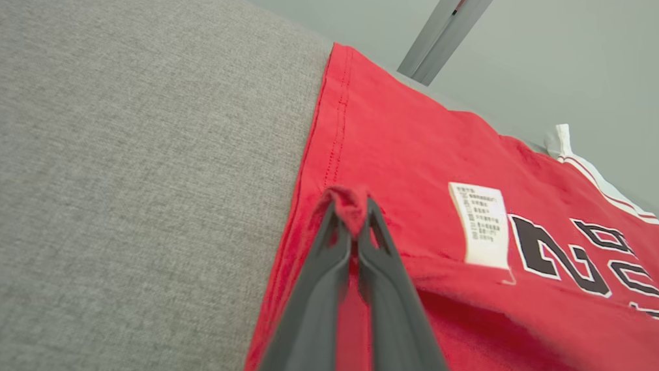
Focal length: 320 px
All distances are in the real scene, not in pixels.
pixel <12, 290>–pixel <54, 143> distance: 5.9cm
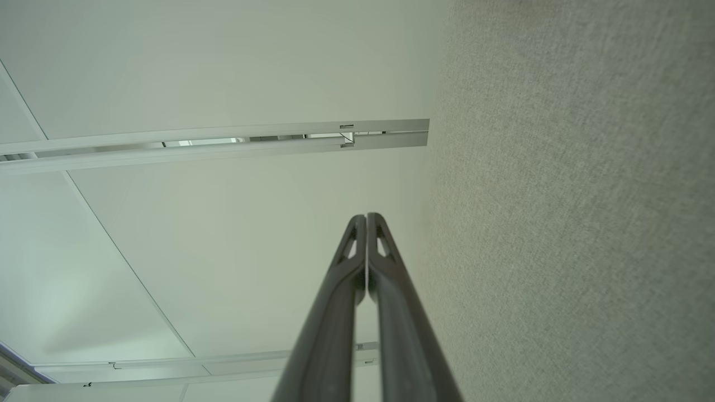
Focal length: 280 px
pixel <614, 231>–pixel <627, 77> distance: 7.4cm
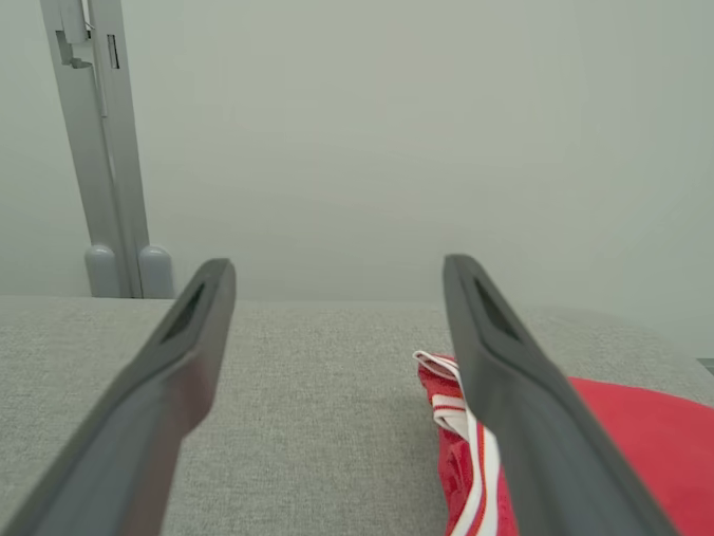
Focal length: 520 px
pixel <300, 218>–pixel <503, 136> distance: 26.3cm
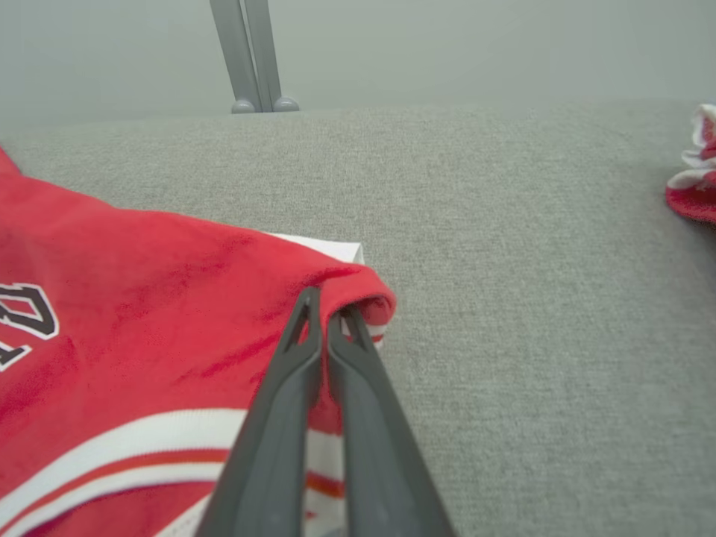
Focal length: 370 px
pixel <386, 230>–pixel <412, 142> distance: 9.0cm
